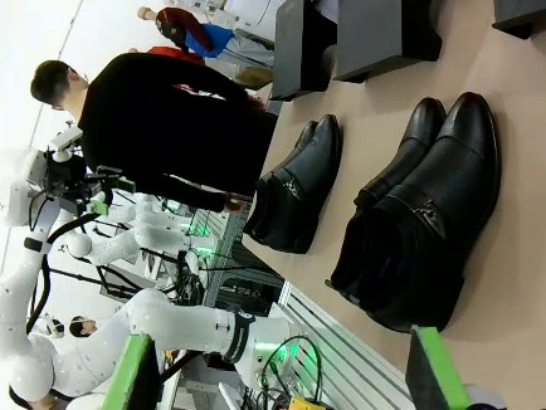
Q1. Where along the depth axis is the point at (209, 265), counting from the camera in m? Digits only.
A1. 2.17

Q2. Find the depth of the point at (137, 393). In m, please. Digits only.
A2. 0.12

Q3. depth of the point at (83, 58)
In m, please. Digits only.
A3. 3.96

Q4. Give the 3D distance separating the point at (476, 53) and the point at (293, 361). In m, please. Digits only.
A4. 0.80

